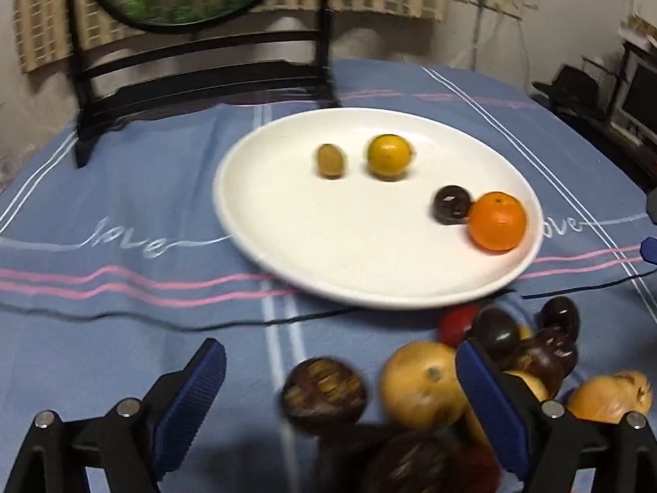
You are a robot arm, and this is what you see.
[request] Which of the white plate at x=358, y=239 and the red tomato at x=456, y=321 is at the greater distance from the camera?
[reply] The white plate
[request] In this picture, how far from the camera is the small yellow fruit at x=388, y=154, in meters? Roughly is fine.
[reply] Roughly 0.26 meters
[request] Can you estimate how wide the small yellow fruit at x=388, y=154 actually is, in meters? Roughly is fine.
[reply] Roughly 0.04 meters
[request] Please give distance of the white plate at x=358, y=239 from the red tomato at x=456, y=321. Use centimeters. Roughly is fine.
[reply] Roughly 9 centimeters
